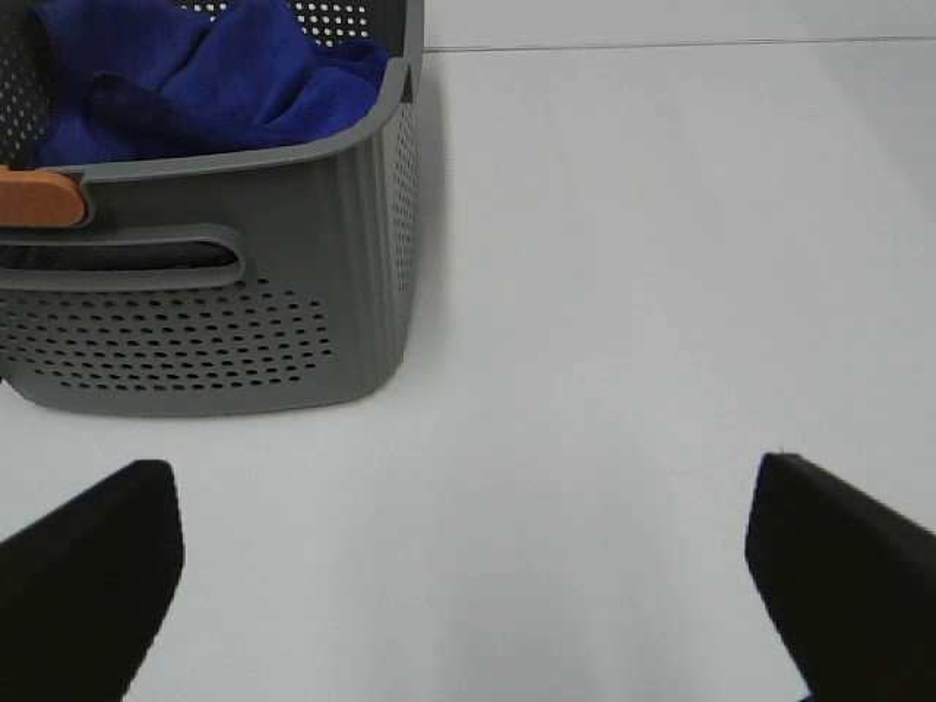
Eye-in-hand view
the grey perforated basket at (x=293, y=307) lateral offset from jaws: Left 0.081 m.
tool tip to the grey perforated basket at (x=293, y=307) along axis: 0.232 m.
